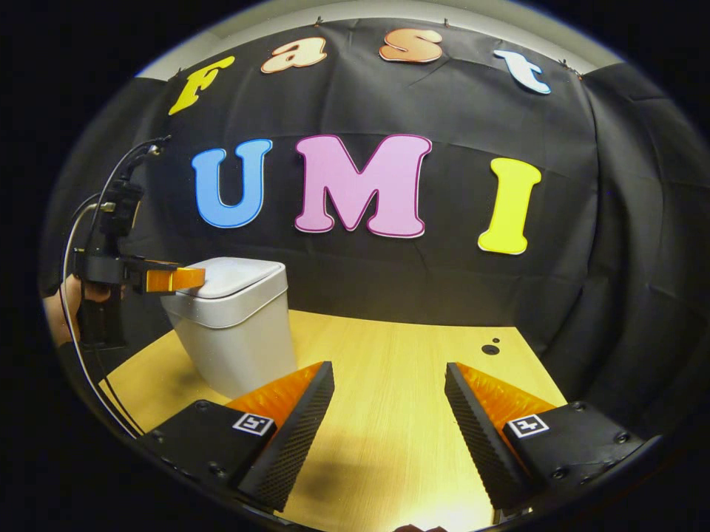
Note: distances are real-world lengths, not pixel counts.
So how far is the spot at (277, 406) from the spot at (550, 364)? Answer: 979 mm
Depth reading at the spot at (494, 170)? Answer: 463 mm
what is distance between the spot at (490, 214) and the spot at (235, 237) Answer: 719 mm
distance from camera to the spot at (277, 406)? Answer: 86 mm
